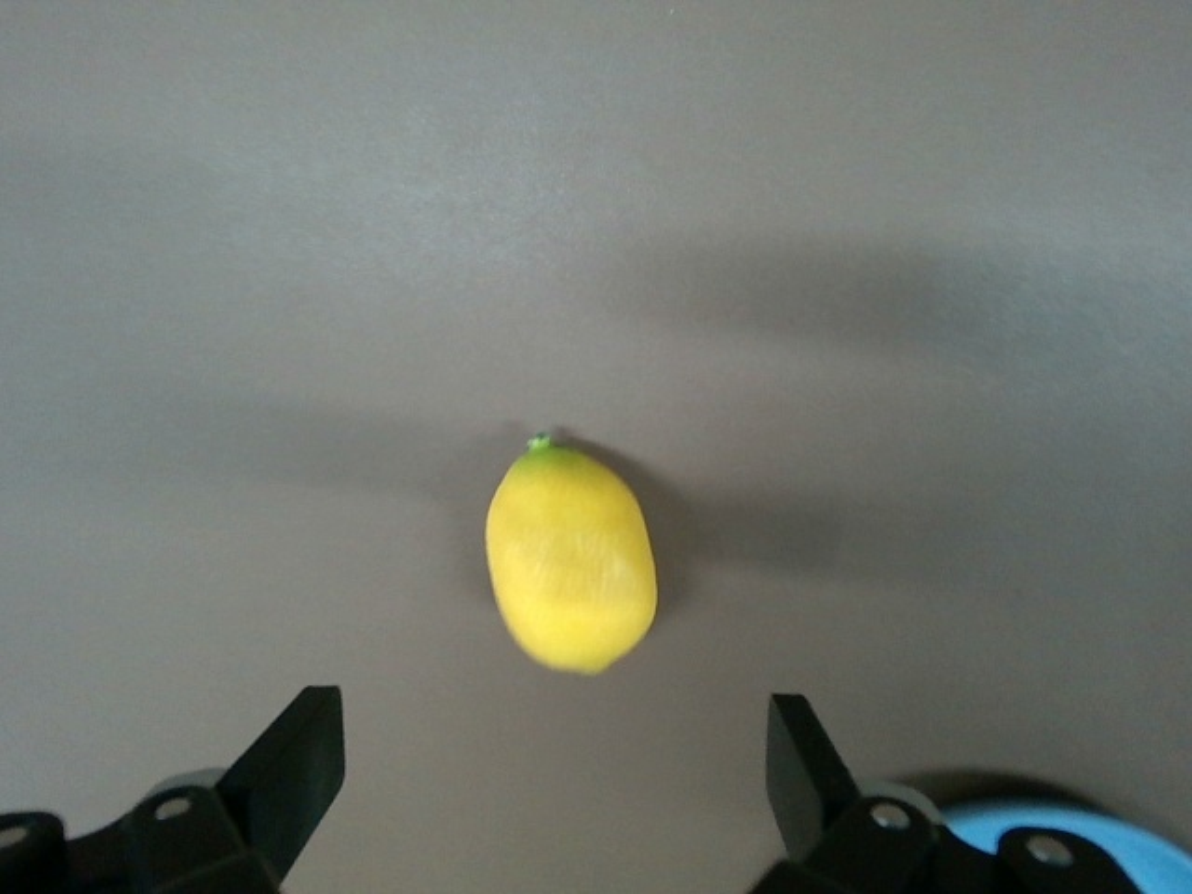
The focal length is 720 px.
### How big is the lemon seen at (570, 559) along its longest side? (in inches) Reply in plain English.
The physical length of the lemon seen at (570, 559) comes to roughly 3.7 inches.

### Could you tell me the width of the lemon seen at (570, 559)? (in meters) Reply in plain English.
The real width of the lemon seen at (570, 559) is roughly 0.061 meters.

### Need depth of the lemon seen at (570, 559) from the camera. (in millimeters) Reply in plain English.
Measured from the camera, the lemon seen at (570, 559) is 257 millimeters away.

